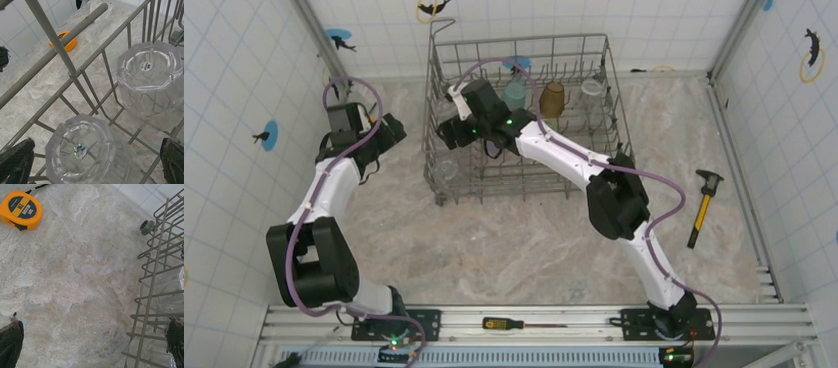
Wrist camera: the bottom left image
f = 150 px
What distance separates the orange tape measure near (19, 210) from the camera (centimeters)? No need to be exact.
23 centimeters
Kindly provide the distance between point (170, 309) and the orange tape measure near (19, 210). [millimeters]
281 millimeters
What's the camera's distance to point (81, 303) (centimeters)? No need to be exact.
26 centimeters
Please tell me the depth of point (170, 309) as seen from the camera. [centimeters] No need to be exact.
23 centimeters
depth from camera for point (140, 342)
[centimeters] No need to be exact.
20 centimeters
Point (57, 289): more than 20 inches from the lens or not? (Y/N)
N
